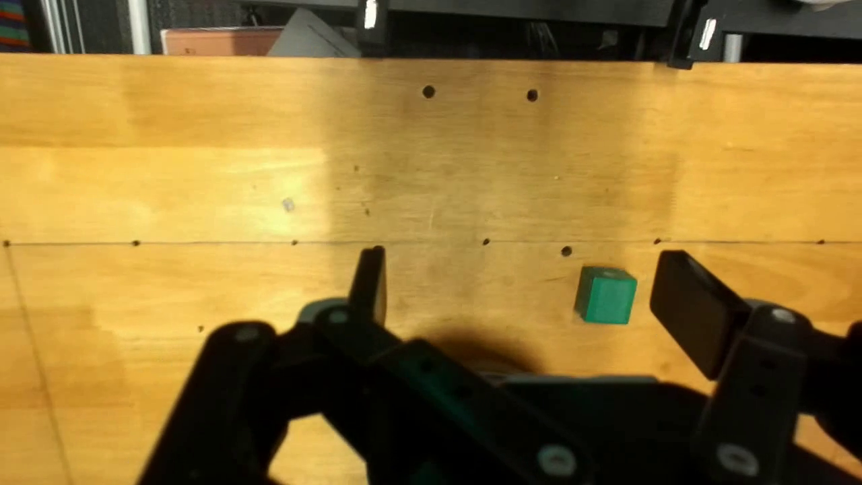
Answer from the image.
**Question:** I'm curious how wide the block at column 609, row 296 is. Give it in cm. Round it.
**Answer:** About 4 cm, judging by the image.

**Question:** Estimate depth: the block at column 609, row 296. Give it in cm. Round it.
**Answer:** That's 40 cm.

